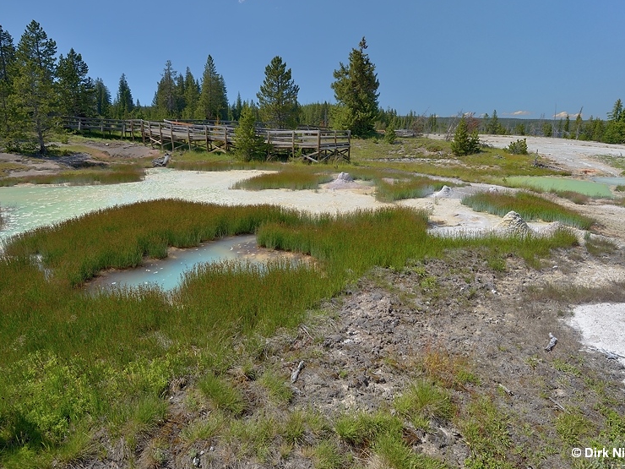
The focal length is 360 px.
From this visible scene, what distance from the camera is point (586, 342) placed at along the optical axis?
519 centimetres

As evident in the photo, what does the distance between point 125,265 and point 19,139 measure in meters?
25.0

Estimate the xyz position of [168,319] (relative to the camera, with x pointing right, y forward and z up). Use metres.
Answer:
(-2.14, 5.38, -1.25)

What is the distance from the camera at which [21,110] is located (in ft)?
81.1

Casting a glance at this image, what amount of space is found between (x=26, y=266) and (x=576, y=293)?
10715 millimetres

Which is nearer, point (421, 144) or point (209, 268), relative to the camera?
point (209, 268)

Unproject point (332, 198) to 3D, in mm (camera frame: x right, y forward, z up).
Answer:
(887, 15719, 1609)

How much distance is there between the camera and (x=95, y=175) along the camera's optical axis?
20227mm

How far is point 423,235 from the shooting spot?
30.6 ft

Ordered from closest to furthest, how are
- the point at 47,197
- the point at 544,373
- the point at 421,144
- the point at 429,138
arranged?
1. the point at 544,373
2. the point at 47,197
3. the point at 421,144
4. the point at 429,138

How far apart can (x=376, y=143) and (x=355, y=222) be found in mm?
34317

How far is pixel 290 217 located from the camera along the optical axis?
11.3 meters

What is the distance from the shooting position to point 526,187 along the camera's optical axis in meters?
20.0

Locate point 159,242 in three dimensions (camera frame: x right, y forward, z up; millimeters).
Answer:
(-3864, 9123, -187)

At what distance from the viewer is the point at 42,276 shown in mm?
6816

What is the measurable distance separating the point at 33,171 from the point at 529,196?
2741 cm

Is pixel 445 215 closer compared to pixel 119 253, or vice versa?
pixel 119 253

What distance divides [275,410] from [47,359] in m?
2.91

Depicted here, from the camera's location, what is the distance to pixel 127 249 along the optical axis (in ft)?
27.3

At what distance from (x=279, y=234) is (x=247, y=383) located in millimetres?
5584

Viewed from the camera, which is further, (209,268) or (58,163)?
(58,163)

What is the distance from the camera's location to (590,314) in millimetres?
5915

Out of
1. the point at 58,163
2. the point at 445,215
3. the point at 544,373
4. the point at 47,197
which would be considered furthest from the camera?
the point at 58,163
